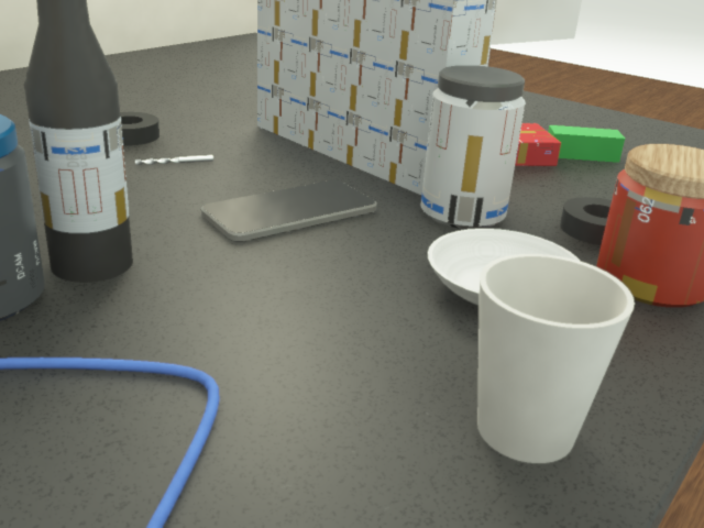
Check which of the jar at (472, 145) and the block at (589, 143) is farther from the camera. Reply in plain English.
Out of the jar at (472, 145) and the block at (589, 143), the one further from the camera is the block.
Check which of the point at (337, 441) and the point at (623, 274) is farther from the camera. Reply in plain English.
Out of the point at (337, 441) and the point at (623, 274), the one further from the camera is the point at (623, 274).
Check which of the point at (695, 287) and the point at (538, 351) is farther from the camera. Reply in plain English.
Out of the point at (695, 287) and the point at (538, 351), the one further from the camera is the point at (695, 287).
Check which of the point at (570, 520) and the point at (244, 222) is farther from the camera. Reply in plain English.
Out of the point at (570, 520) and the point at (244, 222), the one further from the camera is the point at (244, 222).
